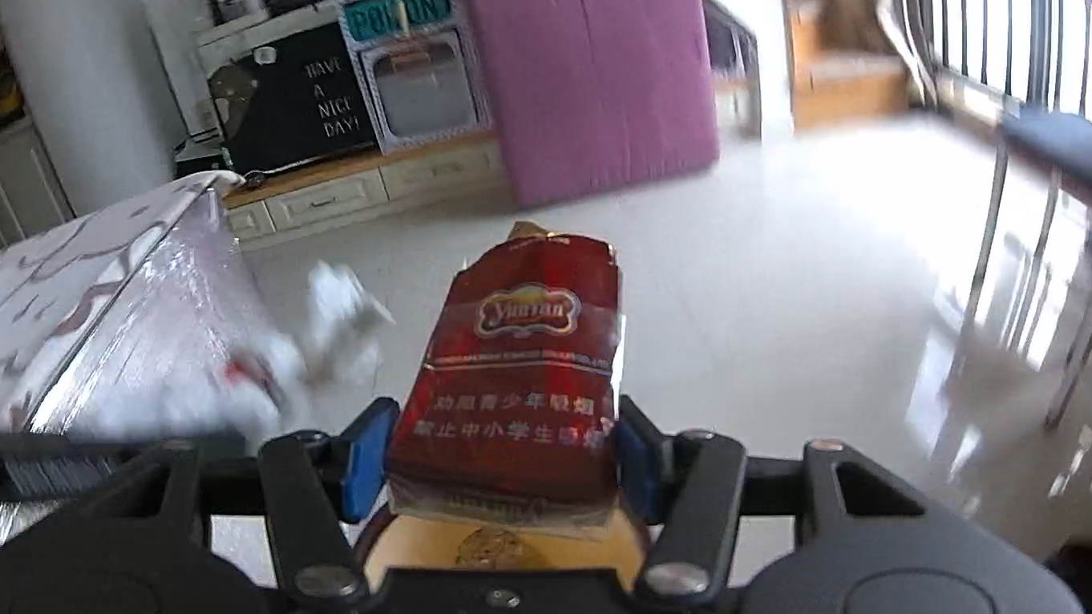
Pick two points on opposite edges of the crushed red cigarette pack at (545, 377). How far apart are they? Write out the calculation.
True size ≈ 4.3 cm
Edge pixels: (421, 369), (616, 382)
Size in the image = sqrt((616 - 421)^2 + (382 - 369)^2) = 195 px
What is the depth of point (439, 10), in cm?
184.9
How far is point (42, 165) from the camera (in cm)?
199.4
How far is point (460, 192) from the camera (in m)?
2.185
